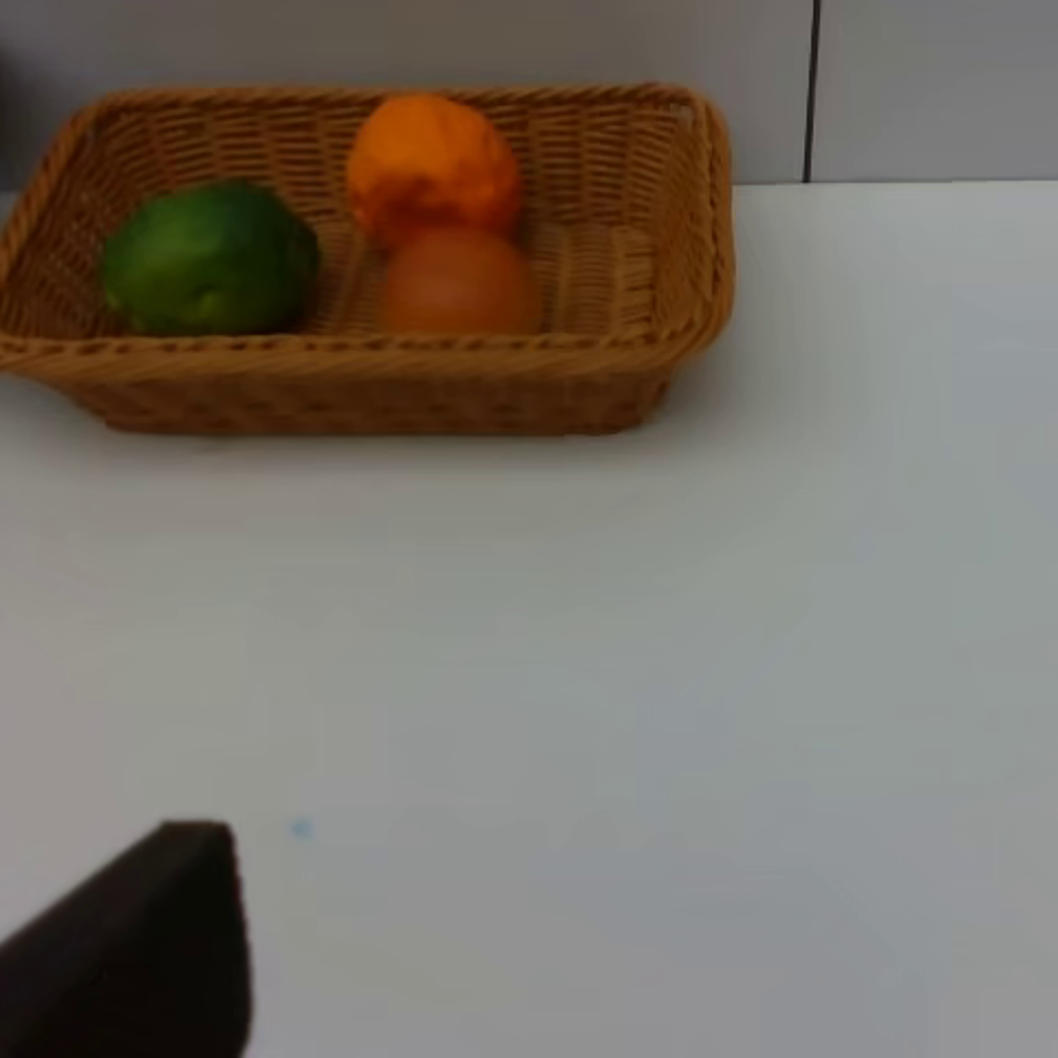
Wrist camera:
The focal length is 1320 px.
Input: With the photo rotated by one half turn, is the orange at 433,164 to the left or right of the green fruit at 217,258?
Output: Left.
Input: Moving a pointer rightward across the image, is the green fruit at 217,258 reached after the orange at 433,164?
Output: No.
